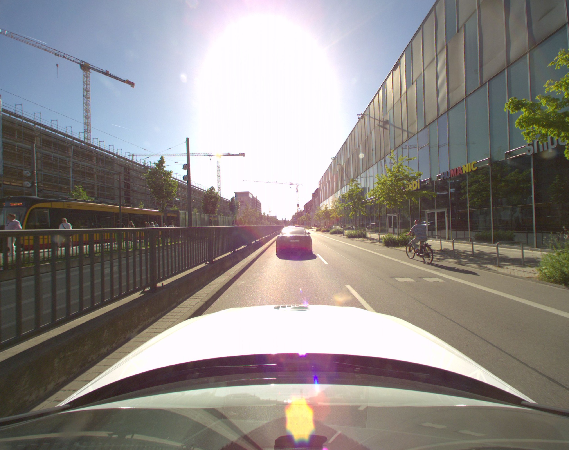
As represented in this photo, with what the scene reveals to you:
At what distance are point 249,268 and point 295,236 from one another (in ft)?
11.9

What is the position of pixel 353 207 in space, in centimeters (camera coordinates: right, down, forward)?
(745, -184, 2437)

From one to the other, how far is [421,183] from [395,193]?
4.32m

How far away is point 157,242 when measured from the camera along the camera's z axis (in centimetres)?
358

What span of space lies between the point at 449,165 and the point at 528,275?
1110 cm

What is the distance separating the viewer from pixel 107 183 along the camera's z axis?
180ft

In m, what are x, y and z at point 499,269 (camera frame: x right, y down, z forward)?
(6.86, 1.49, 6.93)

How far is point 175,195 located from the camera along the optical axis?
15393 mm

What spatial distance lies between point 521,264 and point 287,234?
350 inches

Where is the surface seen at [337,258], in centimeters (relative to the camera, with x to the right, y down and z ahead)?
(230, 158, 990)

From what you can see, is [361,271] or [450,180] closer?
[361,271]

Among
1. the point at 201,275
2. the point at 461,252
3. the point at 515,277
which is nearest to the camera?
the point at 201,275

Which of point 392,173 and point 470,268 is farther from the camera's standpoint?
point 392,173

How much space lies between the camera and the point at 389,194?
1480 cm

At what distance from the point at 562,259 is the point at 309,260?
7.25 meters

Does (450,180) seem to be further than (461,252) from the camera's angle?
Yes

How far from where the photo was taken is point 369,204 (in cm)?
2609

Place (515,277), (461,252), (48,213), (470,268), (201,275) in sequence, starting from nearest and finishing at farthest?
(201,275), (515,277), (470,268), (461,252), (48,213)

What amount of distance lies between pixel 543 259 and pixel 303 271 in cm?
655

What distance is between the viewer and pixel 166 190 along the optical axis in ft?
50.1

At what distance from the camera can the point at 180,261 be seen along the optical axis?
4288mm

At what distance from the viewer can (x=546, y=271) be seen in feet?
17.9

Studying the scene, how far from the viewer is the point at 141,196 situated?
213 feet
